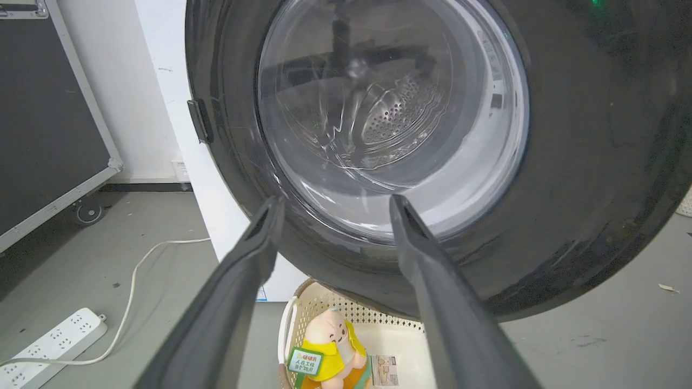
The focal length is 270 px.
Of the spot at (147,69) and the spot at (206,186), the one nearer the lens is the spot at (206,186).
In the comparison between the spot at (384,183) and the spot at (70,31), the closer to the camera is the spot at (384,183).
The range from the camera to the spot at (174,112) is 38.6 cm.
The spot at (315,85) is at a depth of 39.8 cm.
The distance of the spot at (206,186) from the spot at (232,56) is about 22.4 cm.
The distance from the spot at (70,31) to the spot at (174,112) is 85.5 cm.
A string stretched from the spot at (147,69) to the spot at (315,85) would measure 81.0 cm.
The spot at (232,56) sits 32.7 cm from the camera.
